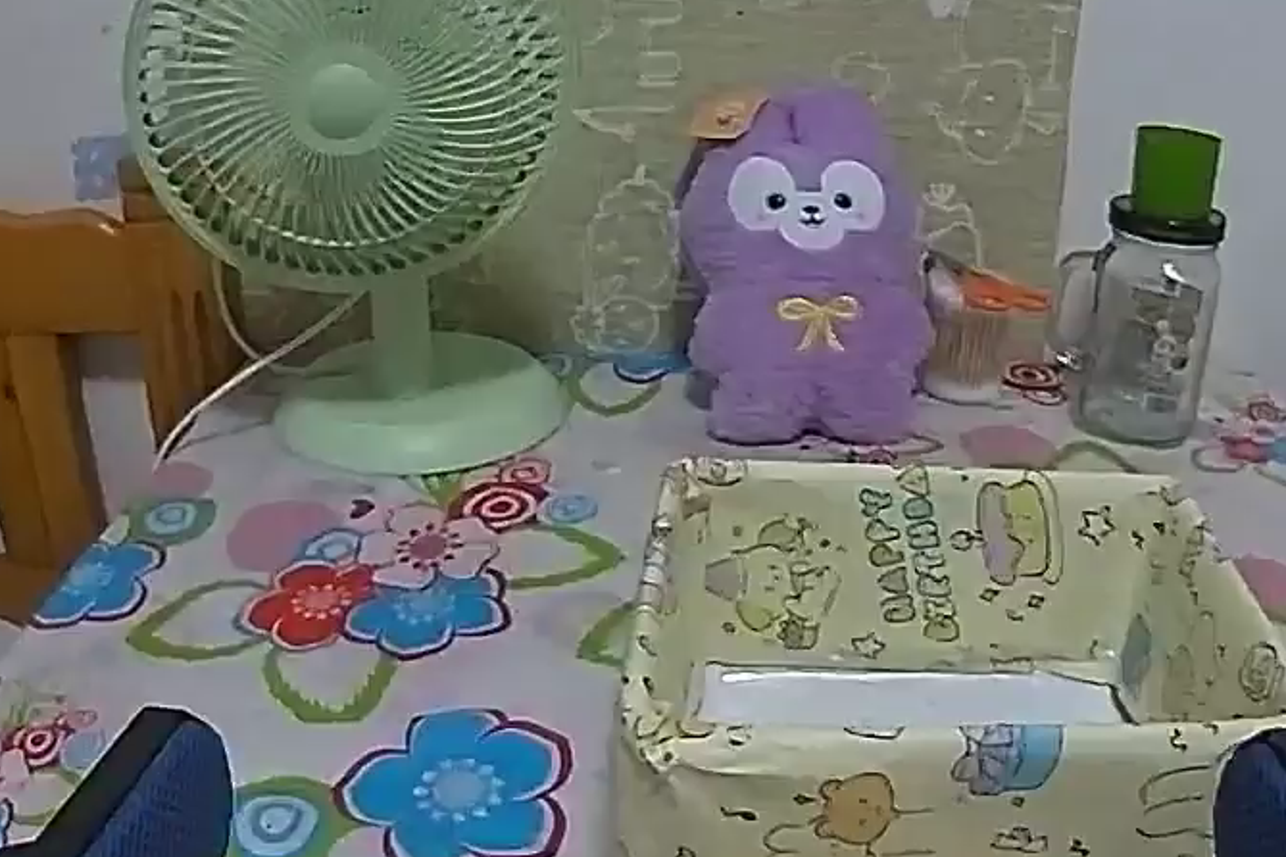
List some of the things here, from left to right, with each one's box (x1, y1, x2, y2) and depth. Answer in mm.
- purple plush toy: [680, 86, 930, 444], 671 mm
- glass jar with green lid: [1050, 125, 1226, 446], 668 mm

